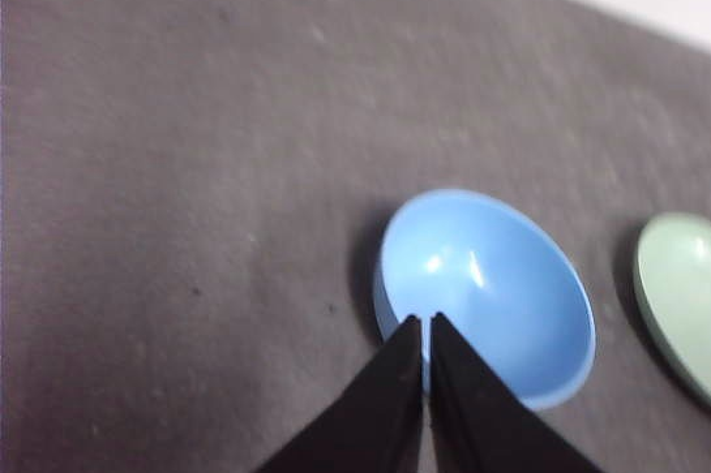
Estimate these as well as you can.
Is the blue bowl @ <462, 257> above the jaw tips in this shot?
Yes.
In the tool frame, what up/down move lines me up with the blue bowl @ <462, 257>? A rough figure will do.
Move the gripper 11 centimeters down.
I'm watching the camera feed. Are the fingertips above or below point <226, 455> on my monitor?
In the image, the fingertips are above point <226, 455>.
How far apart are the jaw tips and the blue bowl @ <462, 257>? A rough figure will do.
It measures 26 centimeters.
